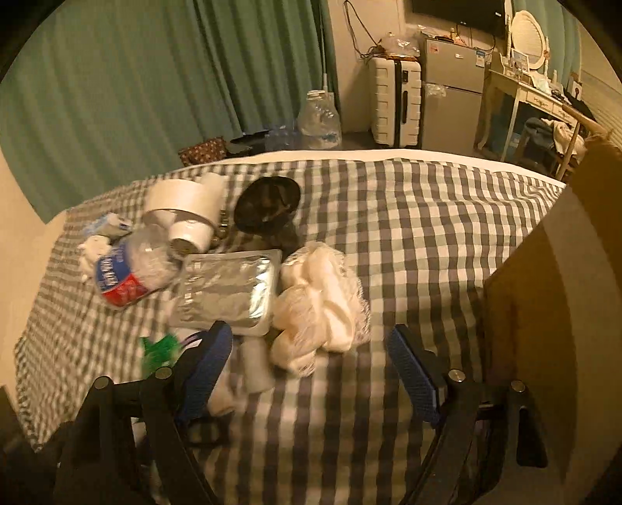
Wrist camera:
Question: Looking at this photo, what's the depth of pixel <375, 322>? I need it in meters.
Answer: 0.156

Question: How far would I have to move to get from the suitcase at <395, 101> to the black jar at <268, 202> in a straight line? I need it in meters.
Answer: 1.299

Question: Pixel <288, 66> closer than the suitcase at <395, 101>? (Y/N)
Answer: N

Question: Would you say pixel <256, 64> or the small fridge at <451, 93> is farther from the camera?
Answer: pixel <256, 64>

Question: Camera-to-black jar at <268, 202> range? I need it in meters.
Answer: 0.184

Question: Say which is nearer to the lens: pixel <200, 350> or pixel <358, 133>.
Answer: pixel <200, 350>

Question: How far back from the lens is pixel <467, 247>? I need it in meters.
Answer: 0.169

Question: Camera distance of pixel <178, 165>? I need it in meters.
Answer: 1.131

